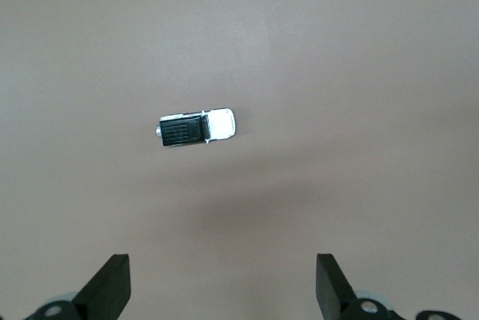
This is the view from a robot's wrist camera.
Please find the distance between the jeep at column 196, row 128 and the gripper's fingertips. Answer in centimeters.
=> From the fingertips, the distance to the jeep at column 196, row 128 comes to 37.8 centimetres.
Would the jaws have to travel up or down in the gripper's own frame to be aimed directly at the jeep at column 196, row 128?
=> In the tool frame, pointing straight at the jeep at column 196, row 128 requires the gripper to move up.
